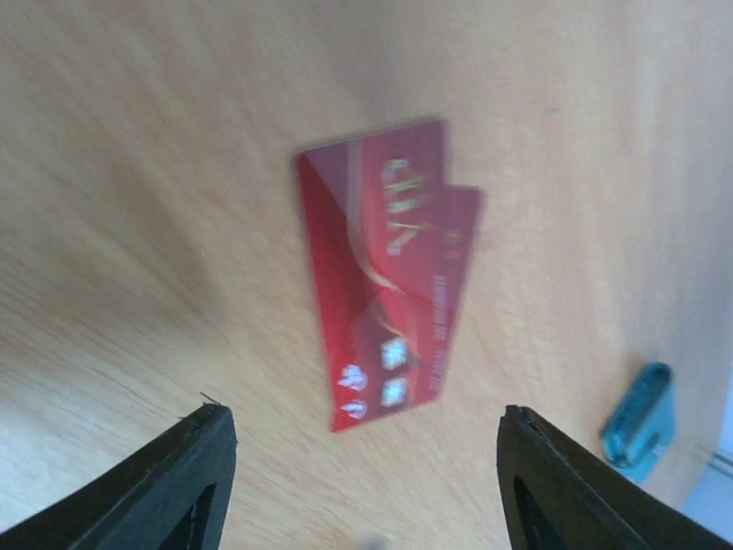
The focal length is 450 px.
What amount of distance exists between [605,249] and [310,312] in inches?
7.06

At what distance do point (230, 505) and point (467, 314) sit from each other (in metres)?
0.11

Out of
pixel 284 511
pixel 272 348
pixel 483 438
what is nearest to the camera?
pixel 272 348

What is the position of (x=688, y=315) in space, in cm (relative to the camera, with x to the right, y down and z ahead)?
(27.8, 3.8, 37.8)

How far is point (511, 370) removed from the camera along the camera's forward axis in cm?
21.5

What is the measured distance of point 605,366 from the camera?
0.962 feet

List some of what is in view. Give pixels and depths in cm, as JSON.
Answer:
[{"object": "red card", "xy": [384, 275], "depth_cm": 14.2}]

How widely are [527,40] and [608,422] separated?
0.29 meters

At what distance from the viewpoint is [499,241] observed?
175 mm

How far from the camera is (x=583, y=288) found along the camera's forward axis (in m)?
0.23

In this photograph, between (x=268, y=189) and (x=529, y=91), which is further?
(x=529, y=91)

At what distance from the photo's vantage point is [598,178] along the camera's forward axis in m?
0.21

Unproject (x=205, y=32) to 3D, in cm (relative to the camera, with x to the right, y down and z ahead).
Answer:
(-3.2, -4.8, 9.0)

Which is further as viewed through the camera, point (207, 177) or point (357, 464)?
point (357, 464)

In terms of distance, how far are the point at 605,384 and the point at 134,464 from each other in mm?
316

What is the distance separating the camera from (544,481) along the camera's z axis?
7.2cm

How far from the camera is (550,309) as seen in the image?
0.721 feet

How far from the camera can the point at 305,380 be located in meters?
0.14
